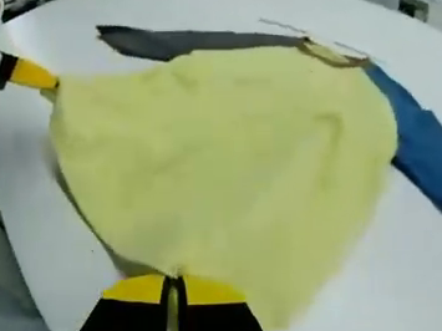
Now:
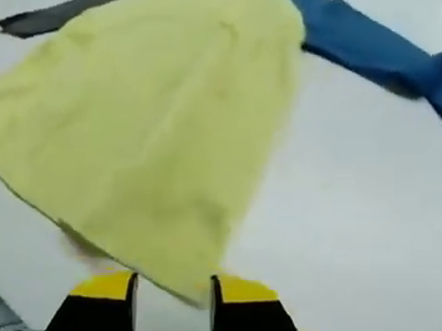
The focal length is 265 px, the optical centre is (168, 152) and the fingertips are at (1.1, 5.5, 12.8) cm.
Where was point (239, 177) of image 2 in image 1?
[313, 274]
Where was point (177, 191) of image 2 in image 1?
[257, 272]
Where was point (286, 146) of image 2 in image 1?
[357, 256]
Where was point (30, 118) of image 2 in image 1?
[119, 145]
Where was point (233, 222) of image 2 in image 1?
[298, 310]
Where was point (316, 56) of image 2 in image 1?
[398, 170]
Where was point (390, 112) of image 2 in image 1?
out of view
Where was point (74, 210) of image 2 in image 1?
[151, 259]
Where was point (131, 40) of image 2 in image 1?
[237, 101]
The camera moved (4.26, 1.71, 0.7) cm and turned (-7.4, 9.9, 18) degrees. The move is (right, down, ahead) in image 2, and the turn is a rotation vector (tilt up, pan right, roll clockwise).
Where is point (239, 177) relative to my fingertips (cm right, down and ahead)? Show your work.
In image 1: (313, 274)
Lens distortion: too large to triangulate
Estimated depth ≈ 15.9 cm
Right of the camera = (x − centre x) × depth ÷ focal length = (239 − 168) × 15.9 ÷ 265 = 4.3 cm
Down from the camera = (y − centre y) × depth ÷ focal length = (177 − 152) × 15.9 ÷ 265 = 1.5 cm
From the fingertips = (right, down, depth) − fingertips = (4.3, 1.5, 15.9) − (1.1, 5.5, 12.8) = (3.2, -4.0, 3.1) cm
If I closed now, would that point be between the fingertips? no
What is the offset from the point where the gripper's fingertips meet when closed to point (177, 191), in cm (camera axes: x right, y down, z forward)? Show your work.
In image 1: (257, 272)
Lens distortion: too large to triangulate
Estimated depth ≈ 16.3 cm
Right of the camera = (x − centre x) × depth ÷ focal length = (177 − 168) × 16.3 ÷ 265 = 0.6 cm
Down from the camera = (y − centre y) × depth ÷ focal length = (191 − 152) × 16.3 ÷ 265 = 2.4 cm
From the fingertips = (right, down, depth) − fingertips = (0.6, 2.4, 16.3) − (1.1, 5.5, 12.8) = (-0.5, -3.1, 3.5) cm
If I closed now, would that point be between the fingertips? no
